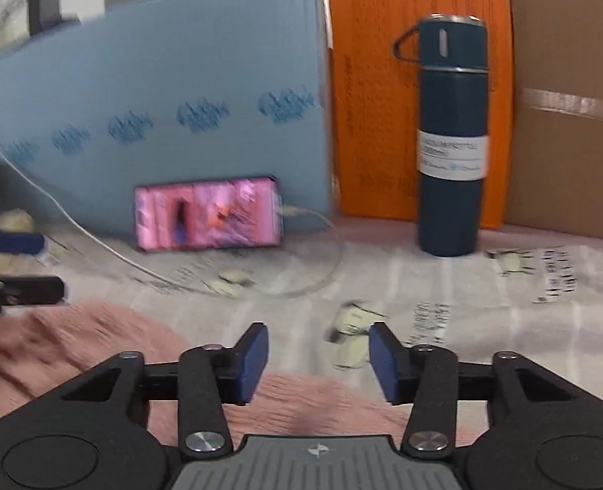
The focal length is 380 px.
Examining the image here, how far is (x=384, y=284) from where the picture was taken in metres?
0.31

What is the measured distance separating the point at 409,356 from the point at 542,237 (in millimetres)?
361

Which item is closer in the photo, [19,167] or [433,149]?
[433,149]

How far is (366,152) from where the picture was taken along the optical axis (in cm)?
41.9

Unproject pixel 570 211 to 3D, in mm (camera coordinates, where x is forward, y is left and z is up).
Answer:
(354, -306, 38)

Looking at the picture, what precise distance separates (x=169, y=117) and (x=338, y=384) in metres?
0.32

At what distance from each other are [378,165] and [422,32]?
171mm

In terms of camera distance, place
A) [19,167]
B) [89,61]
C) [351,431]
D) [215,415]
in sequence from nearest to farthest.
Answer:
1. [215,415]
2. [351,431]
3. [89,61]
4. [19,167]

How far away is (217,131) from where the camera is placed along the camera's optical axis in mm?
375

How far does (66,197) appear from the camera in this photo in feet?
1.36

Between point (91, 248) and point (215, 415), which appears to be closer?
point (215, 415)

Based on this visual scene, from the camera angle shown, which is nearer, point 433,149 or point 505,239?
point 433,149

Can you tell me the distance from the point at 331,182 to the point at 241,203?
9.8 cm

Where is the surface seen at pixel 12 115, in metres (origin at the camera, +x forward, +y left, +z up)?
(0.372, 0.384, 0.168)

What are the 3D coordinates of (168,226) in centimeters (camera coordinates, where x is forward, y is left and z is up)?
(39.9, 14.6, 2.0)

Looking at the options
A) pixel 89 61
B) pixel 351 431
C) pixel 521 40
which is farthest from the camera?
pixel 89 61

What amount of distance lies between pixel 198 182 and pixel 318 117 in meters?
0.14

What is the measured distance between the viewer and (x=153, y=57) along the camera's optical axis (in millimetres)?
342

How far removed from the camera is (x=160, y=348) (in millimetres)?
240

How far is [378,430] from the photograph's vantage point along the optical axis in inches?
6.27

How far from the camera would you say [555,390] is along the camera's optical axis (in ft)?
0.22

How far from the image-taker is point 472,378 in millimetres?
81

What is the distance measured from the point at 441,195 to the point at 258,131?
0.626 ft
